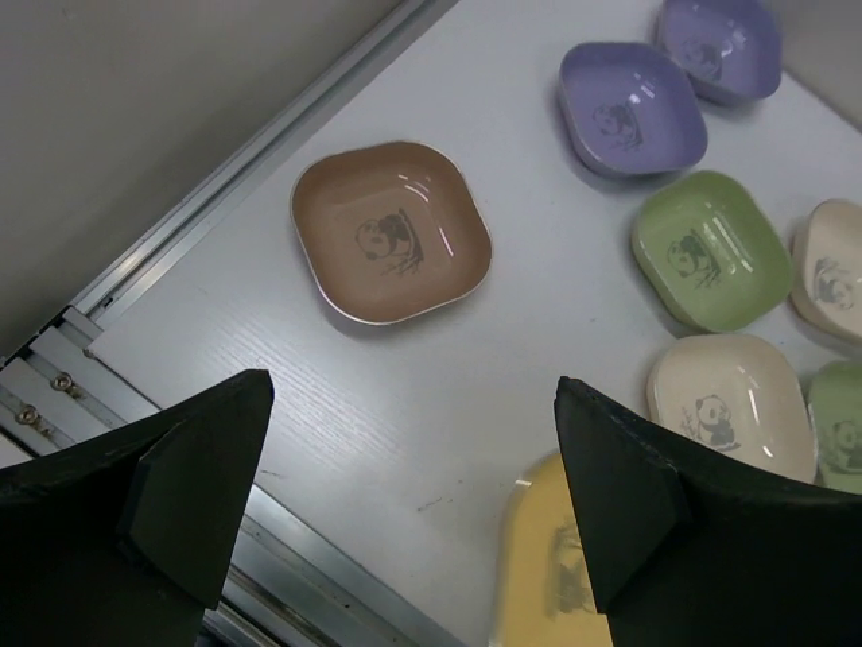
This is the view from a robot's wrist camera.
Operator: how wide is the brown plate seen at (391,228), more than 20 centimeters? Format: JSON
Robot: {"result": false}
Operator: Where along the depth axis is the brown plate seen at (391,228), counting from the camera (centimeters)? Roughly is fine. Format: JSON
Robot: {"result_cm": 44}
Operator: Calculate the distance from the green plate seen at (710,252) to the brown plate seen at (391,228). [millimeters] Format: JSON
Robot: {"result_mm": 313}
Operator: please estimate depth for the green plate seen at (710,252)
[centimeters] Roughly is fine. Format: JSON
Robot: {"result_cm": 51}
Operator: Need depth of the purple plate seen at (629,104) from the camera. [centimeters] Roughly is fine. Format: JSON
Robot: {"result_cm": 54}
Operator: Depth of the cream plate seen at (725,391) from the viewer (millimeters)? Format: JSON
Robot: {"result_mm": 472}
